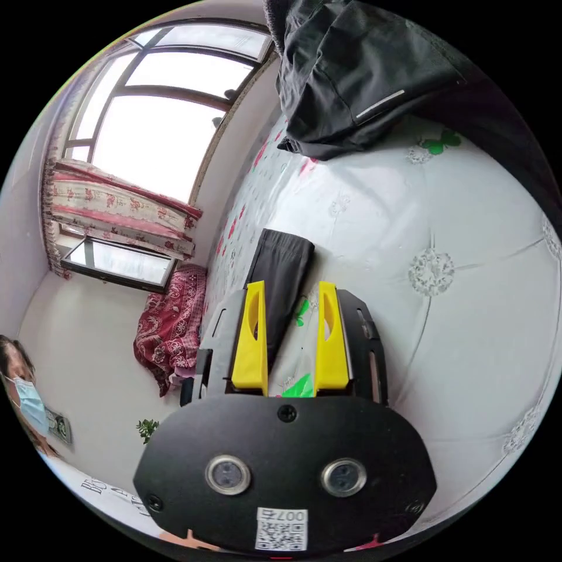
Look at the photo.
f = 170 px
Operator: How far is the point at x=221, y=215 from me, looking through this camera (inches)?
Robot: 59 in
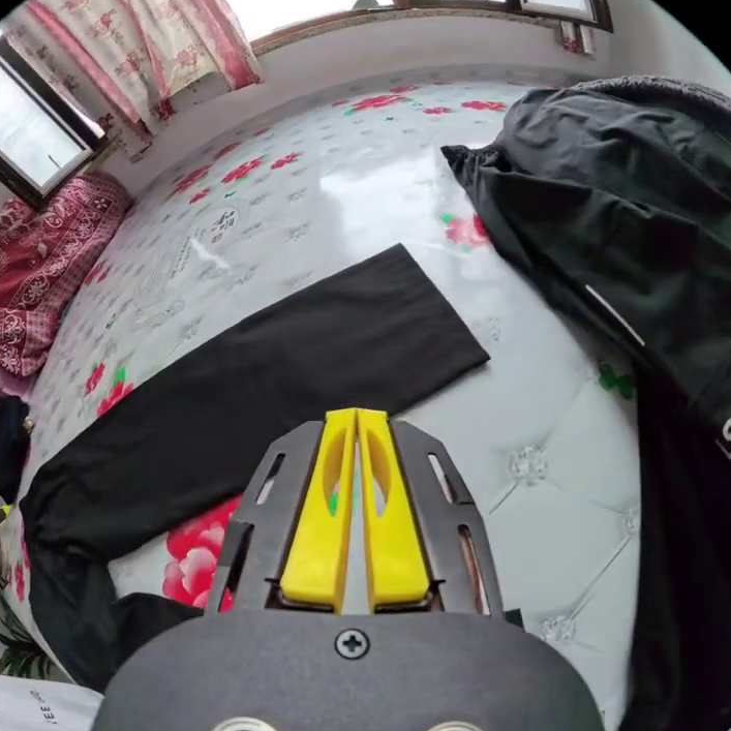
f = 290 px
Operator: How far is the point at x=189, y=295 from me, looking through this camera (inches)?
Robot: 20 in
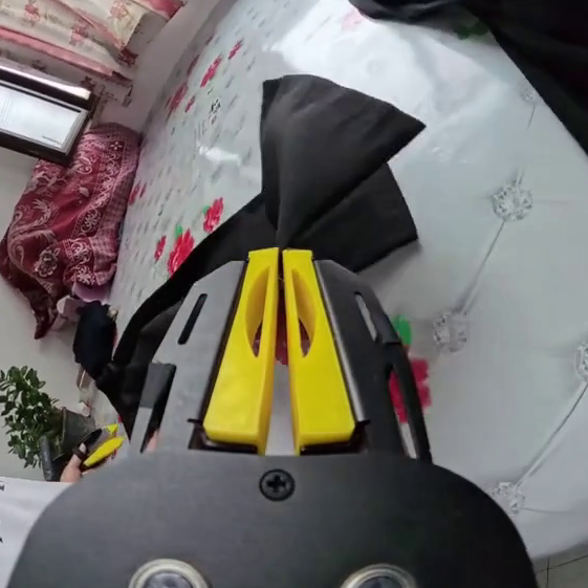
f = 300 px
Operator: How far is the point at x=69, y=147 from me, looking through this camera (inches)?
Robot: 52 in
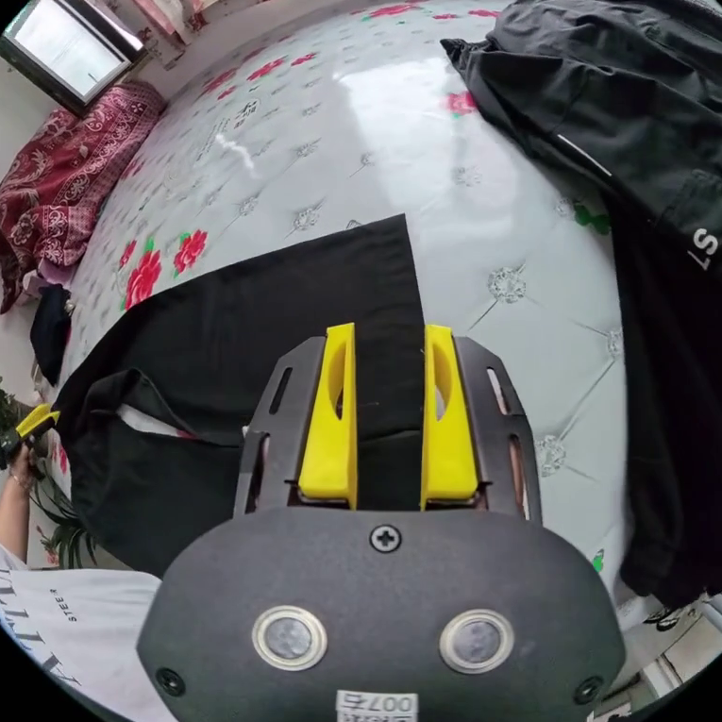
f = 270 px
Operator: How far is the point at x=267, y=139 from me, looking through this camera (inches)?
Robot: 15 in
